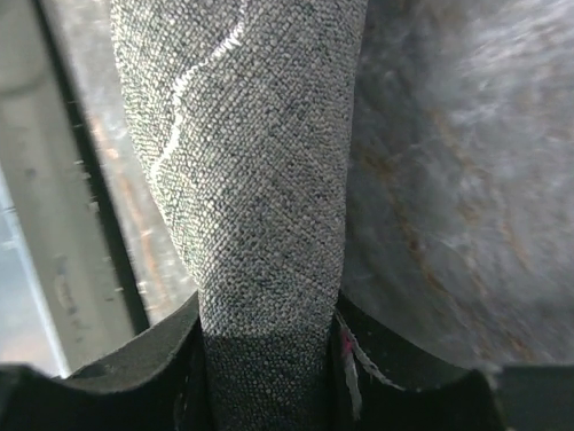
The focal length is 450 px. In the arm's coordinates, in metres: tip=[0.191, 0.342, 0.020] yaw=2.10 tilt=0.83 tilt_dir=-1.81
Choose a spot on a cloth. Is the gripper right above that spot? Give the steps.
Cloth: pixel (236, 40)
Where the gripper would land: (292, 274)
Offset right in the picture: about 0.025 m, ignoring height (the point only appears left of the landing spot because of the viewpoint)
Offset up in the picture: about 0.073 m
Picture right, in the arm's axes = (cos(yaw), sin(yaw)) = (cos(2.10), sin(2.10)) = (-0.505, 0.863)
Picture up, in the arm's axes = (-sin(yaw), cos(yaw)) = (-0.863, -0.505)
Move = offset right * picture right + offset up * picture up = 0.025 * (-0.505, 0.863) + 0.073 * (-0.863, -0.505) = (-0.076, -0.015) m
New position = tip + move = (0.191, 0.342) + (-0.076, -0.015) = (0.115, 0.327) m
Distance to move = sqrt((-0.076)^2 + (-0.015)^2) = 0.077 m
Lined up (within 0.02 m)? 0.077 >= 0.02, so no
